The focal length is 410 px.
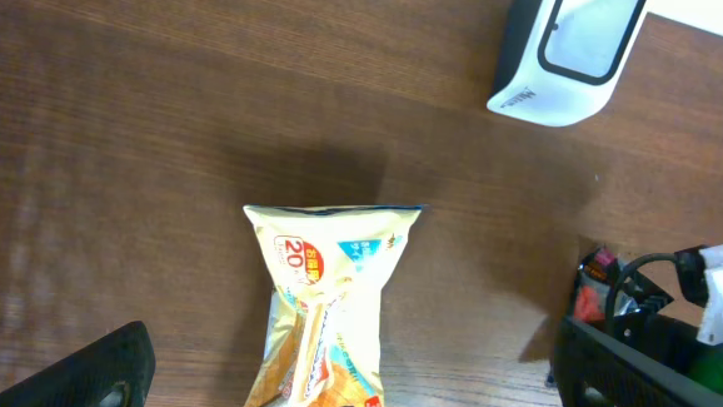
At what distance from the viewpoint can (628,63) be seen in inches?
16.42

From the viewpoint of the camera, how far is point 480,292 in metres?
0.385

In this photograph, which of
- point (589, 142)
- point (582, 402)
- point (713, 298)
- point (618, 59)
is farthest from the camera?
point (589, 142)

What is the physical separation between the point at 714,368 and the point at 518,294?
5.88 inches

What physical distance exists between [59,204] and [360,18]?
0.287m

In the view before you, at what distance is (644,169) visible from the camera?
1.390 feet

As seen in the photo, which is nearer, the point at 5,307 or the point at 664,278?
the point at 5,307

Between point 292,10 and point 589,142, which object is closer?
point 292,10

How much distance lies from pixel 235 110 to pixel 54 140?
13.7 centimetres

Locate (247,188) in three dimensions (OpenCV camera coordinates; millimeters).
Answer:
(-95, -12, 335)

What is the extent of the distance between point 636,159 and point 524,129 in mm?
133

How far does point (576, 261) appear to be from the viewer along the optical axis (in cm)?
40.7

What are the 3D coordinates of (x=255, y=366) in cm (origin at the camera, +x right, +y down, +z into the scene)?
(-8.9, 13.6, 34.0)

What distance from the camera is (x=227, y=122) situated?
33.1cm

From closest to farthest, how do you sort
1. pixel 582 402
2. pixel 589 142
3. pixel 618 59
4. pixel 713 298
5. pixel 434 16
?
pixel 582 402
pixel 713 298
pixel 618 59
pixel 434 16
pixel 589 142

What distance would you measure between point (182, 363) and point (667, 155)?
1.684 ft

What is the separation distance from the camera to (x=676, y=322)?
0.967ft

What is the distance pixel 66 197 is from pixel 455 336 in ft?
1.139

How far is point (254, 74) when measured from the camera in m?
0.335

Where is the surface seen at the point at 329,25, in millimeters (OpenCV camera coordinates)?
(-28, -153, 348)

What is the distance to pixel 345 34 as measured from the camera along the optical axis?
351mm

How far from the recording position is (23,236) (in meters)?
0.299

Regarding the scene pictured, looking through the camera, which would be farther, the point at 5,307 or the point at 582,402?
the point at 5,307
